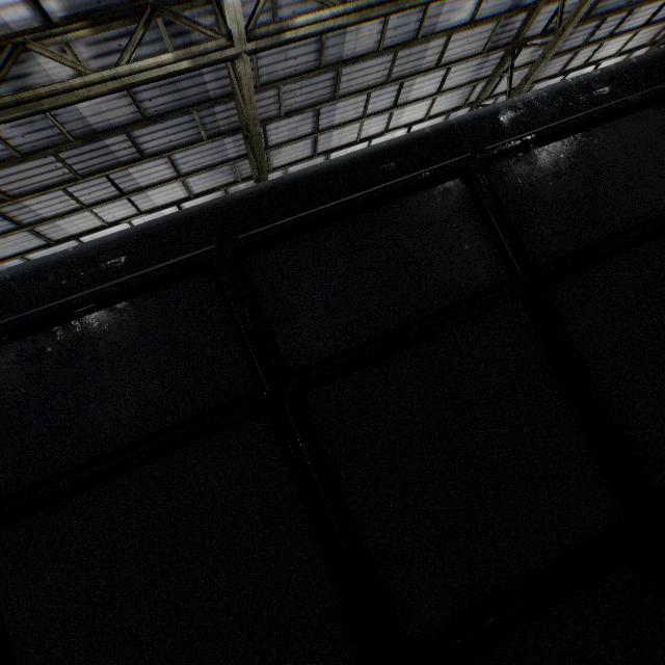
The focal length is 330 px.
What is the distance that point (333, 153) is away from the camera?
10320 millimetres

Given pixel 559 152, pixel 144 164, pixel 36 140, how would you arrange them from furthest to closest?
pixel 144 164, pixel 36 140, pixel 559 152

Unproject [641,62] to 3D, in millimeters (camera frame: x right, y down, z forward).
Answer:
(2635, -2298, 2834)

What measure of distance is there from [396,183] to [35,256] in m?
11.0

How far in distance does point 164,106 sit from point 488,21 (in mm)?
7680

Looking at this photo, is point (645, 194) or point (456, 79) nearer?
point (645, 194)

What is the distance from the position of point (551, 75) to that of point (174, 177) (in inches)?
499

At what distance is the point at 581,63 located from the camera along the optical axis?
11.3 metres

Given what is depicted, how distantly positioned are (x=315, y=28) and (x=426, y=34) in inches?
158

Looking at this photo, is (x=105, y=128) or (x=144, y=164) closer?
(x=105, y=128)

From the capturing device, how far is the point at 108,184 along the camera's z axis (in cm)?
786

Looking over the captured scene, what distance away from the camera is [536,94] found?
8.81 ft

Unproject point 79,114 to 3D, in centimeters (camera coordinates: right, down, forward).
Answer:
(-462, -397, 607)

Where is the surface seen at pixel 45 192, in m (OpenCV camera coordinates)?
(-6.27, -3.05, 7.26)

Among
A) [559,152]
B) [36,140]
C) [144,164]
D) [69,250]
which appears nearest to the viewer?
[69,250]

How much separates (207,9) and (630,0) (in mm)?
11777

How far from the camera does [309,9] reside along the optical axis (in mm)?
5992

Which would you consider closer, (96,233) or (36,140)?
(36,140)

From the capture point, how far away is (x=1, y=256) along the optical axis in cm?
862

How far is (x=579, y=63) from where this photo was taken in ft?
37.0

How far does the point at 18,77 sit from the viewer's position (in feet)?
16.9

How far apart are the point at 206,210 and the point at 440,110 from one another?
36.6ft

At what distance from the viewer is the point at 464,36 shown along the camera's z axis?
809cm
